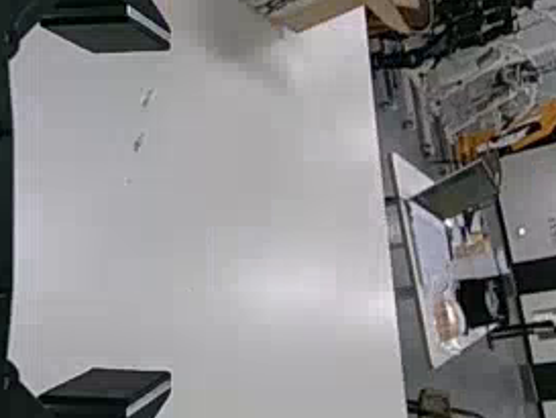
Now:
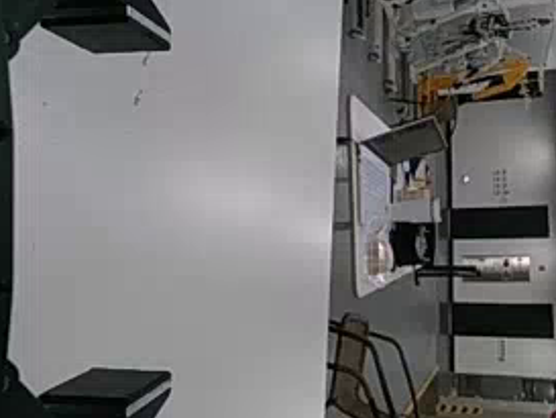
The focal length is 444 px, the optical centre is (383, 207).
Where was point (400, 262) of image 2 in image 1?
[472, 323]
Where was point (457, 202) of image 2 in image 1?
[517, 256]
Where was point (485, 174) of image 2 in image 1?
[541, 223]
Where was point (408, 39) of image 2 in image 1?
[438, 103]
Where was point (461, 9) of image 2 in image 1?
[485, 66]
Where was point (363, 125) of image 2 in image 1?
[409, 182]
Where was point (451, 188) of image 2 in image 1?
[507, 243]
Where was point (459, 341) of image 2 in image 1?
[549, 407]
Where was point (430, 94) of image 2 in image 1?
[469, 152]
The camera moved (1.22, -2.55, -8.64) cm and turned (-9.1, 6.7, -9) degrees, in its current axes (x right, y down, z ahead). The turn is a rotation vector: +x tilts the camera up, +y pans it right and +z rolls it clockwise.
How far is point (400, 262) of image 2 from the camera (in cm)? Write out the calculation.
In image 1: (472, 323)
Lens distortion: small
Corrected for the turn = (472, 323) rotated by (9.1, -6.7, 9) degrees = (404, 257)
Parallax in y = 257 − 262 = -5 px, too small to triangulate
Depth ≈ 175.7 cm
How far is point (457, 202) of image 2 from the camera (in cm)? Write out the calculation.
In image 1: (517, 256)
Lens distortion: small
Corrected for the turn = (517, 256) rotated by (9.1, -6.7, 9) degrees = (458, 201)
Parallax in x = 458 − 457 = 1 px, too small to triangulate
Depth ≈ 1106.1 cm
